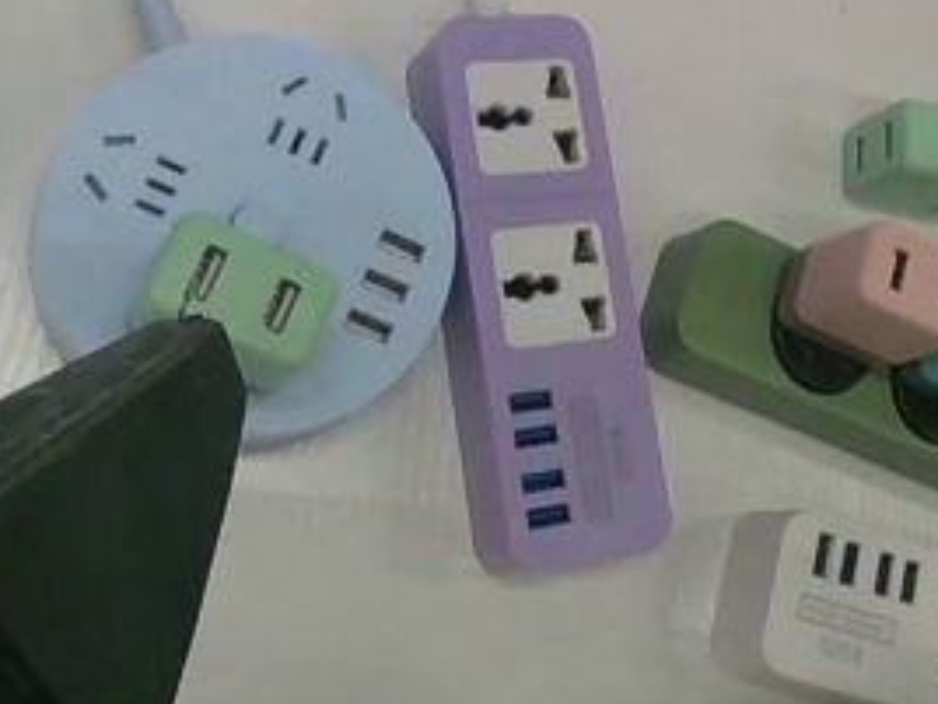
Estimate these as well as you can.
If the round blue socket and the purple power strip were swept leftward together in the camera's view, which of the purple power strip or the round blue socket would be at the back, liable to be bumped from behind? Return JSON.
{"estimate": "the purple power strip"}

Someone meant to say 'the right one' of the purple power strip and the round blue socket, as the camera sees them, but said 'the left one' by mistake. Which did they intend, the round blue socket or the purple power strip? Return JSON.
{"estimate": "the purple power strip"}

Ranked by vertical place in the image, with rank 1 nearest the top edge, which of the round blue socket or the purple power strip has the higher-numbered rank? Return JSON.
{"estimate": "the purple power strip"}

